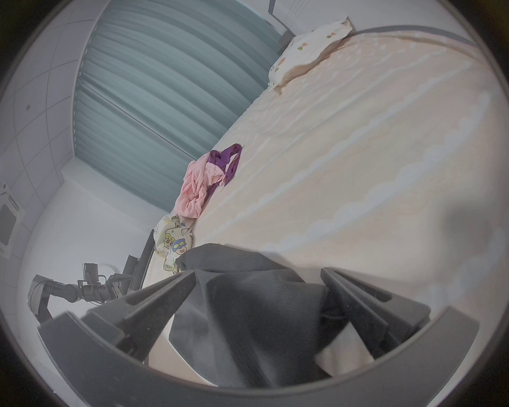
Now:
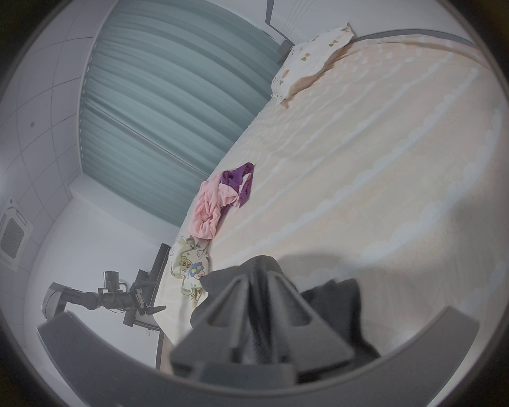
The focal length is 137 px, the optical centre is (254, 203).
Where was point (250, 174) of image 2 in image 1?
[237, 154]
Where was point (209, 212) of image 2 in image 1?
[196, 191]
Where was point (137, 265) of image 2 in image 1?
[127, 251]
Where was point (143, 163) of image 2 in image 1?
[135, 146]
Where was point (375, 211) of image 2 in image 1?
[347, 175]
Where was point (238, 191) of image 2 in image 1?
[224, 170]
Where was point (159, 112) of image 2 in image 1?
[154, 95]
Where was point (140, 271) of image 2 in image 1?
[130, 257]
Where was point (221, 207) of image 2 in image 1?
[207, 187]
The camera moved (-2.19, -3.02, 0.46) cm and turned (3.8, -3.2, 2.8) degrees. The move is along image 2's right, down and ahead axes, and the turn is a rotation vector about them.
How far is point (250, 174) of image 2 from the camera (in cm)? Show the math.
Same point in image 1: (237, 154)
Lens distortion: small
Corrected for the turn = (237, 154) rotated by (-3.8, 3.2, -2.8) degrees = (243, 165)
Parallax in y = 165 - 174 = -9 px, too small to triangulate
Estimated depth ~ 39.4 cm
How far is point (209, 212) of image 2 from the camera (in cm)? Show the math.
Same point in image 1: (196, 191)
Lens distortion: small
Corrected for the turn = (196, 191) rotated by (-3.8, 3.2, -2.8) degrees = (205, 203)
Parallax in y = 203 - 212 = -9 px, too small to triangulate
Estimated depth ~ 43.1 cm
